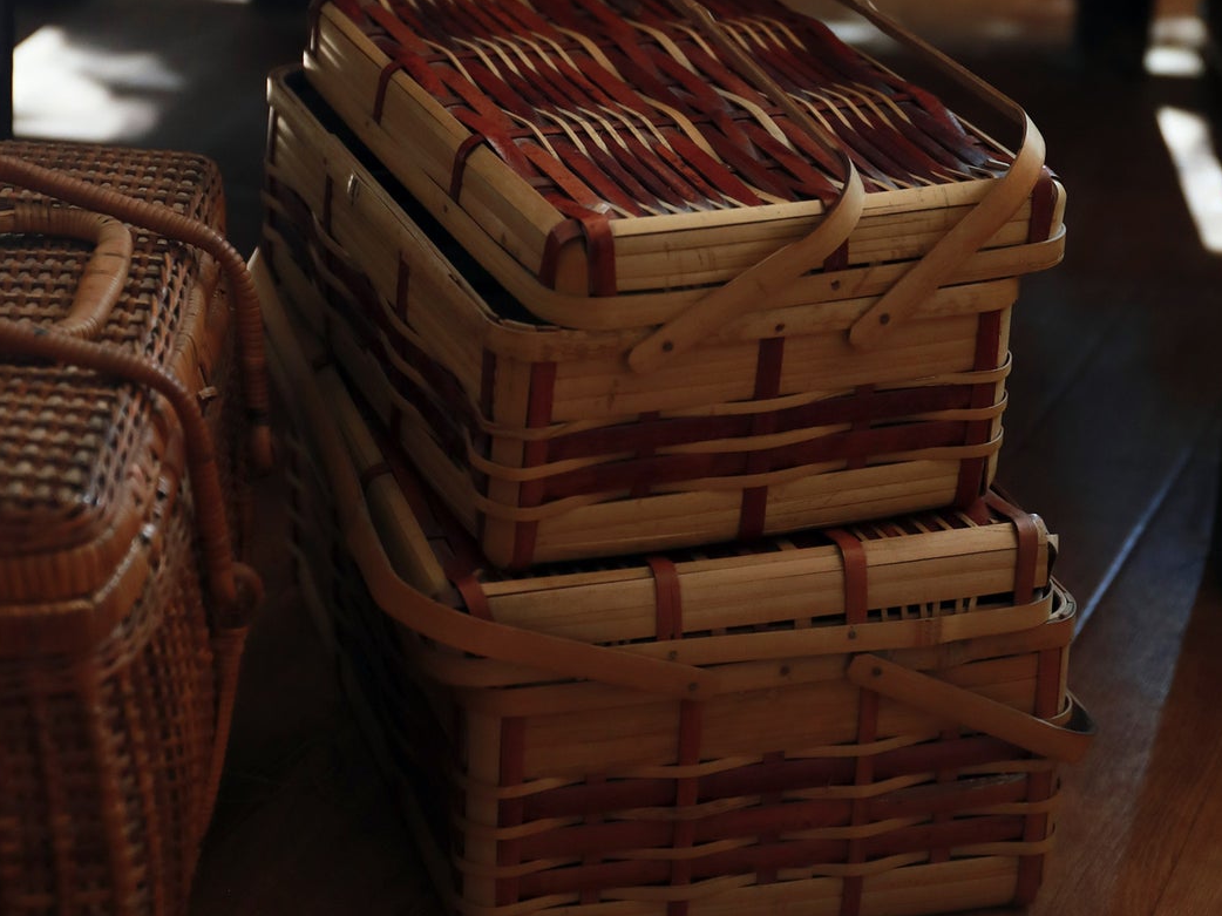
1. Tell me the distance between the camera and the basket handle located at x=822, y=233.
around 1.29 m
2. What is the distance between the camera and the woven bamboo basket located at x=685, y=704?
around 1.32 m
